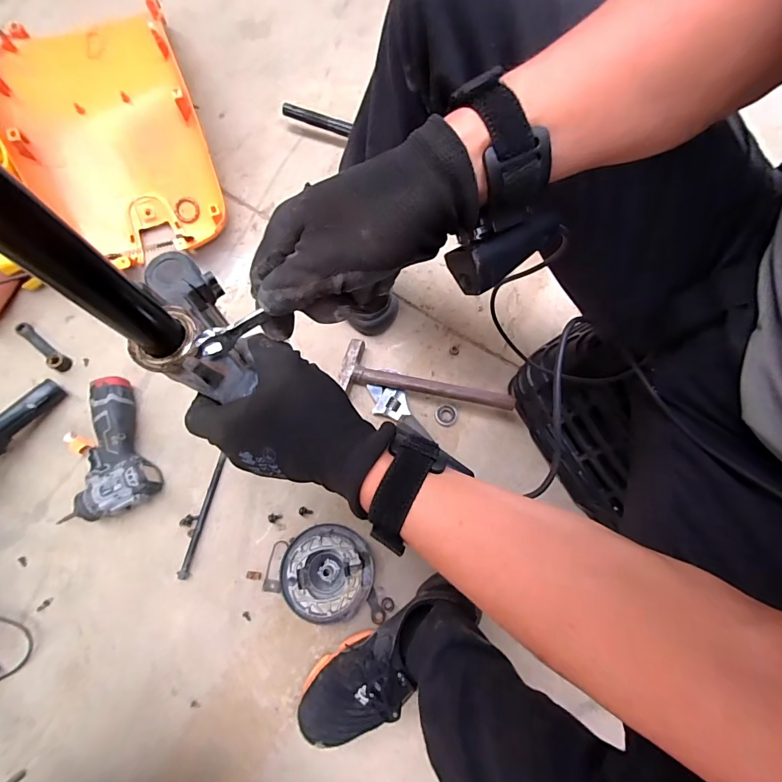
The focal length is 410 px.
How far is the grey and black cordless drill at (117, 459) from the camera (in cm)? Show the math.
Edges: (111, 376), (111, 516)
Actual size ≈ 21.1 cm
Apparent size = 516 - 376 = 140 px
Depth = focal length × actual size / apparent size = 410 × 21.1 / 140 = 61.8 cm
